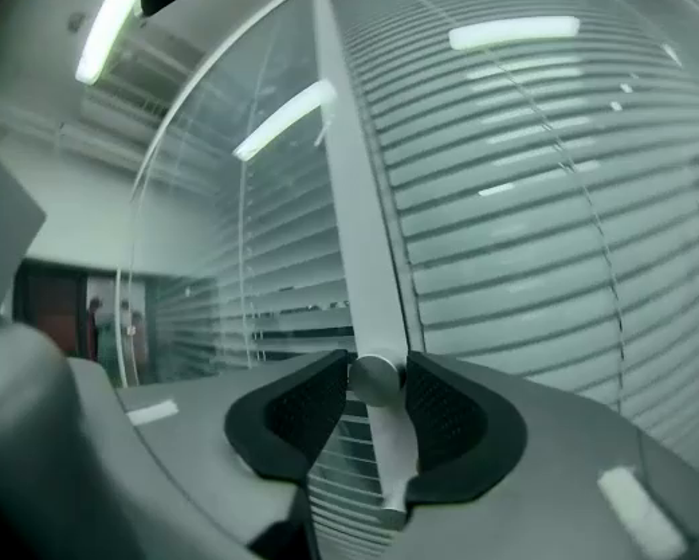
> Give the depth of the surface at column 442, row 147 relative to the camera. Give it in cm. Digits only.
13.4
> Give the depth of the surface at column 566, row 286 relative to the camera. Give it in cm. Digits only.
9.0
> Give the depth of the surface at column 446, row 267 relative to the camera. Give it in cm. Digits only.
13.4
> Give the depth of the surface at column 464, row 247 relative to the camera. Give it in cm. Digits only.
12.7
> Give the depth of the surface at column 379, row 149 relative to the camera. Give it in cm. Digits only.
15.9
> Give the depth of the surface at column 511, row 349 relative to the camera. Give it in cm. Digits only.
10.9
